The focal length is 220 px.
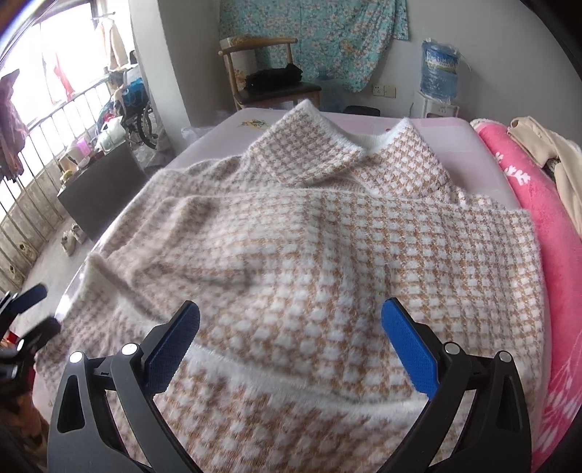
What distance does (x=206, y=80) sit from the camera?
3.858 ft

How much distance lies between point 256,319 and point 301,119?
9.99 inches

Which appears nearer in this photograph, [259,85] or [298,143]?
[298,143]

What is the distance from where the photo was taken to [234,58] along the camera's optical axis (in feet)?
3.418

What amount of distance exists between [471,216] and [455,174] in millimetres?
119

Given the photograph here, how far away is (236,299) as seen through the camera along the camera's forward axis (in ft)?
0.453

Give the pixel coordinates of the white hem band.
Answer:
[291,368]

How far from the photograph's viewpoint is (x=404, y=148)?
0.227 meters

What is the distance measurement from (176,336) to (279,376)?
0.057 metres

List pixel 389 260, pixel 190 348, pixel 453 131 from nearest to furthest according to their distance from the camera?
pixel 190 348 → pixel 389 260 → pixel 453 131

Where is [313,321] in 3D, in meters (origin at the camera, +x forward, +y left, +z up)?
(0.116, -0.014, -0.043)

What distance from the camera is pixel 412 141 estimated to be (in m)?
0.222

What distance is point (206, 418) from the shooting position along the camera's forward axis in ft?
0.295

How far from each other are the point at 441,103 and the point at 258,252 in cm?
152.8

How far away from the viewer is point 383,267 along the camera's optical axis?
5.50 inches

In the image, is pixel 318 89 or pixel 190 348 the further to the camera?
pixel 318 89

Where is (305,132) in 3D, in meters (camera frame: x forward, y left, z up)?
(0.265, -0.023, 0.140)

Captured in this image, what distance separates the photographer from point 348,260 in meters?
0.141
